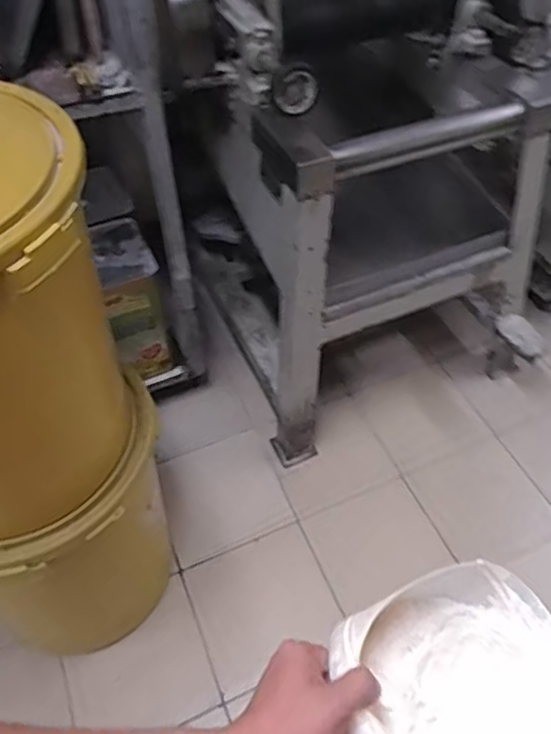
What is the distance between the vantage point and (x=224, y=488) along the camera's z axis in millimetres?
1746

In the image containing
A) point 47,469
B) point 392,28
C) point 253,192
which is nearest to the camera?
point 47,469

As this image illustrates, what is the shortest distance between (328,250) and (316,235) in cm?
7.3

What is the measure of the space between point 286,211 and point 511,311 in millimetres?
760

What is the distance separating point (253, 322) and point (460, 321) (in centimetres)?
69.7

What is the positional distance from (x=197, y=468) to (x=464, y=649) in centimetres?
122.5

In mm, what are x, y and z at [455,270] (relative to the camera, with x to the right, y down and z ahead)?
(442, -237, 1541)

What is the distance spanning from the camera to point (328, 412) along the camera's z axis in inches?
70.97

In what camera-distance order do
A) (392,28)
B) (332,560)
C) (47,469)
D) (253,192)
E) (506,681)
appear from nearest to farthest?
(506,681), (47,469), (253,192), (332,560), (392,28)

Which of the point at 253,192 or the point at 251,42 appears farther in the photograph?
the point at 253,192

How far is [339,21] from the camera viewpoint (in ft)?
5.32

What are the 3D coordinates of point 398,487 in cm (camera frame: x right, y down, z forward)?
(32.6, 31.7, 169.5)

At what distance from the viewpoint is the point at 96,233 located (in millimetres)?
1621

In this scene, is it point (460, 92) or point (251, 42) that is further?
point (460, 92)

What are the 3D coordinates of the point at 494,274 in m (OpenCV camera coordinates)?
(0.574, -0.243, 1.642)

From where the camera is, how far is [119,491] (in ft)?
3.64

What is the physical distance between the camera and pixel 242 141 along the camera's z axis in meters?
1.37

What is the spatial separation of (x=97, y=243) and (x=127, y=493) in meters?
0.75

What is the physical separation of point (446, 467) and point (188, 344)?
769mm

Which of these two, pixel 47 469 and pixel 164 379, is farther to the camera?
pixel 164 379

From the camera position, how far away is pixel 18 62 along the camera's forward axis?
1232mm

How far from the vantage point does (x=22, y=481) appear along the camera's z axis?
112.8 centimetres

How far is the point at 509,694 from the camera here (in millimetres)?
559
